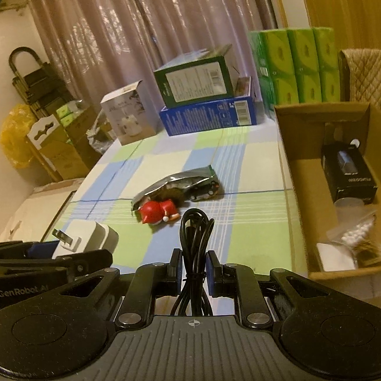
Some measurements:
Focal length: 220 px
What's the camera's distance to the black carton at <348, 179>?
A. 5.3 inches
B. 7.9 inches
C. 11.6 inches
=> C.
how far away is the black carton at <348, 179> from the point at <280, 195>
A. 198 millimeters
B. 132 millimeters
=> B.
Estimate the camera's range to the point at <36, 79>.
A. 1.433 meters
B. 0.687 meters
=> A.
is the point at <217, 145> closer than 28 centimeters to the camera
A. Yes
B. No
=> B.
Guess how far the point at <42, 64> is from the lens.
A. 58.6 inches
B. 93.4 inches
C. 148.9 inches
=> A.
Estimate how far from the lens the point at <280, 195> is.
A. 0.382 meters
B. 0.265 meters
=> A.
